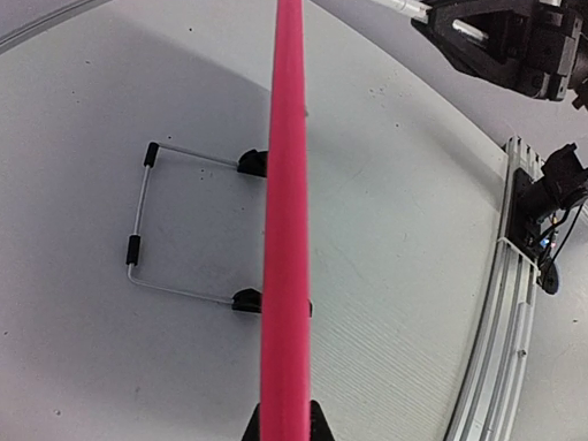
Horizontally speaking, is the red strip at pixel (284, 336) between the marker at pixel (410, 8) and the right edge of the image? no
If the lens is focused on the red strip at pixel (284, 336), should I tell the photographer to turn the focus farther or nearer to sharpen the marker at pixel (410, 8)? farther
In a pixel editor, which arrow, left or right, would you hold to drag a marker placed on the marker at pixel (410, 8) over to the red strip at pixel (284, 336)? left
